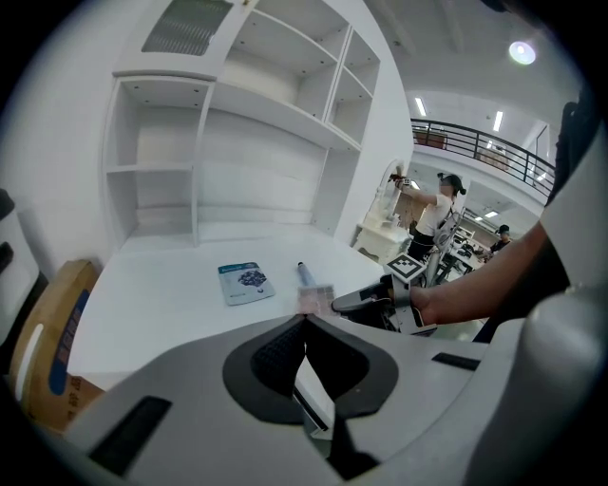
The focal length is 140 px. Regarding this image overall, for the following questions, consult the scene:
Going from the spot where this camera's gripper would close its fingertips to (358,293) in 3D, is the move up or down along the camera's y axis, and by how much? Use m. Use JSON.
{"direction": "down", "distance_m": 0.040}

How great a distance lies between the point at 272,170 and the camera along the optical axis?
26.97 inches

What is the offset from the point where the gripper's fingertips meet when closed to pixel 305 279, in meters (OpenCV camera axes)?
(-0.002, 0.047, 0.296)

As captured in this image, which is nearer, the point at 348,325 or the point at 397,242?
the point at 348,325

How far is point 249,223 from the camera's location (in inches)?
27.73

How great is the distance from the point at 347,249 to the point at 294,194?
444 millimetres

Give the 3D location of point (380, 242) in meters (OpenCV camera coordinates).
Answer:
(0.769, -0.023, 1.332)

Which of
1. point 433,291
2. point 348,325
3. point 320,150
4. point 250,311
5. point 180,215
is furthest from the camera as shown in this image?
point 320,150

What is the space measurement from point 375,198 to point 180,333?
1793mm

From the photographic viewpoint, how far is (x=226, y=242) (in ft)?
1.618

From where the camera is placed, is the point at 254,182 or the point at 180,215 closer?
the point at 180,215

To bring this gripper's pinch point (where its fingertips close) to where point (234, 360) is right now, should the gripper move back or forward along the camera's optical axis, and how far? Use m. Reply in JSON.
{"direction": "back", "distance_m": 0.065}

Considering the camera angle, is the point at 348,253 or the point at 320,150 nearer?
the point at 348,253

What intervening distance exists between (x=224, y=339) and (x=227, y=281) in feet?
1.005

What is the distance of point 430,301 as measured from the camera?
0.612 ft

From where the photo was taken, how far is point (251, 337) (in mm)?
66

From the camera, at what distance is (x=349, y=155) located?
2.322ft

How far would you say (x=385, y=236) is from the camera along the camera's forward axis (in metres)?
1.290

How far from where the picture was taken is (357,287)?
1.477ft

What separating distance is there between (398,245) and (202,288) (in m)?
1.602

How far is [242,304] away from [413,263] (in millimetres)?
363

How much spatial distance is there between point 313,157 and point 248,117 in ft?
1.382

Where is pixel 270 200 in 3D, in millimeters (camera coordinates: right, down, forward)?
(-182, -243, 762)

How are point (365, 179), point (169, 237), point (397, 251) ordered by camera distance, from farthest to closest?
1. point (397, 251)
2. point (365, 179)
3. point (169, 237)

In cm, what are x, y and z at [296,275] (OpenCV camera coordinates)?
(-1.9, 9.4, 42.8)

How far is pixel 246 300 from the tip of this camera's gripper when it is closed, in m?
0.239

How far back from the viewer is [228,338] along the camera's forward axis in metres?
0.063
